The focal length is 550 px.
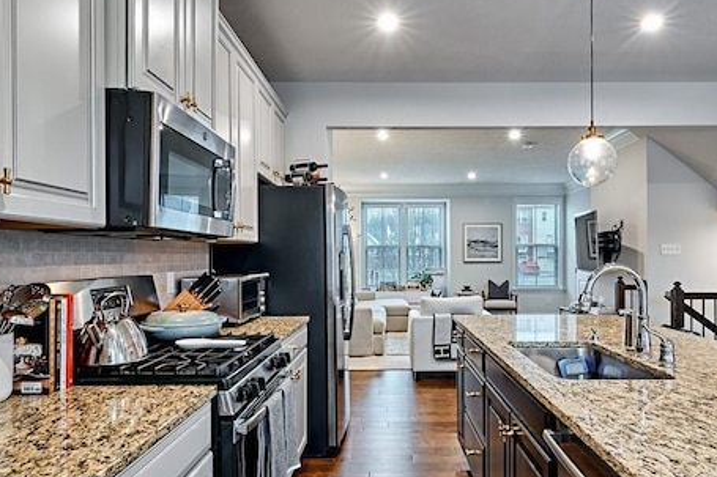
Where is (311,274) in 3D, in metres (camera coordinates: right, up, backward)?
(-0.29, -0.23, -3.55)

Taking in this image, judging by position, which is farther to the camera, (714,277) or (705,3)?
(714,277)

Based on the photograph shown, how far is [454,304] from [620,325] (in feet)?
9.27

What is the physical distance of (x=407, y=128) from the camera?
4462 millimetres

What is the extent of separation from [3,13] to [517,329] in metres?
2.37

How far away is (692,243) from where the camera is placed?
228 inches

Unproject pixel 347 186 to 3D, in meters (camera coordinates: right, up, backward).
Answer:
(-0.18, 0.98, -10.54)

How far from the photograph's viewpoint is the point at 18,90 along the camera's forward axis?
51.4 inches

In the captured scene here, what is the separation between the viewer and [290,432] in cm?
246

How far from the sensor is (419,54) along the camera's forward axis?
376 centimetres

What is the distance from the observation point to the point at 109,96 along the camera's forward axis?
1.69 m

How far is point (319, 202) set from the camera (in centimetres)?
354

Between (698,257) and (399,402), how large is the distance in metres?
3.71

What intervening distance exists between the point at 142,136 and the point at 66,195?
0.96ft

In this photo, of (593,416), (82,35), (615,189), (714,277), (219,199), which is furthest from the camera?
(615,189)

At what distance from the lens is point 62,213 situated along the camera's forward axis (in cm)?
149

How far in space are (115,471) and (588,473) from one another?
3.08 ft

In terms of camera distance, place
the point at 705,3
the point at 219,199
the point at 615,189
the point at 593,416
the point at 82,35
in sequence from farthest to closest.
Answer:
the point at 615,189
the point at 705,3
the point at 219,199
the point at 82,35
the point at 593,416

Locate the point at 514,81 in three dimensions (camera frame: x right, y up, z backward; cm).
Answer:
(125, 125, -432)

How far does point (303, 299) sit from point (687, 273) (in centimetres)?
454

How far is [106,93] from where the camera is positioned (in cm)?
169

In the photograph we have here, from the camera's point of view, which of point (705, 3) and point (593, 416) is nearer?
point (593, 416)

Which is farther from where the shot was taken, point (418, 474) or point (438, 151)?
point (438, 151)
